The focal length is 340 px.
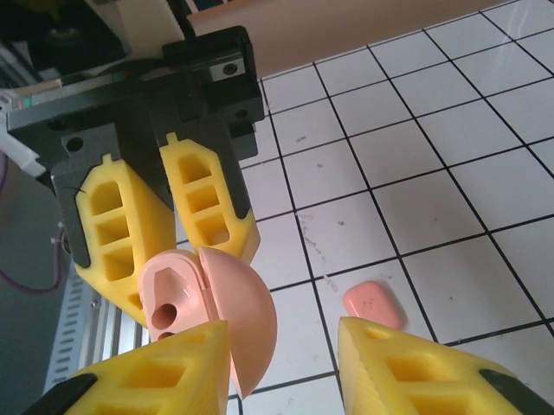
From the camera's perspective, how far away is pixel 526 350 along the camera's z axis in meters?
0.305

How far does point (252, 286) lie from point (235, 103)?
0.276ft

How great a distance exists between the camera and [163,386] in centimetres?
7.2

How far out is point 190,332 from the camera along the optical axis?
8.2 centimetres

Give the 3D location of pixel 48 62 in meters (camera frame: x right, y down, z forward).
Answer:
(-0.062, -0.040, 0.091)

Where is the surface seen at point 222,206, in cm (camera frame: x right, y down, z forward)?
(-2.0, -0.2, 12.2)

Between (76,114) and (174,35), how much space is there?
0.153 feet

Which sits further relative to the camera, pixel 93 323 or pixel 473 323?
pixel 93 323

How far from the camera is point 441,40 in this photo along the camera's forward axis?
573 millimetres

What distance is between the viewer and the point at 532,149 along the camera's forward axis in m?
0.418

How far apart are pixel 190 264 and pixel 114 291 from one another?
0.032m

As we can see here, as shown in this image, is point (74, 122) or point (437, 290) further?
point (437, 290)

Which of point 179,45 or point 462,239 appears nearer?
point 179,45

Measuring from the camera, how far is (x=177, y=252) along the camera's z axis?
0.368 feet

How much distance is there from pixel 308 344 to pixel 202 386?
1.014 feet

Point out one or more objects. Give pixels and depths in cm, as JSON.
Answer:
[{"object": "open lid", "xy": [247, 321], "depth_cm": 9.8}, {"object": "salmon block", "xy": [374, 303], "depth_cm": 33.9}, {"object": "case", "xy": [169, 298], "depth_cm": 11.2}]

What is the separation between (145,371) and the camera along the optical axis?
0.070 metres

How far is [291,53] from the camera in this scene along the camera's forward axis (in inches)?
26.21
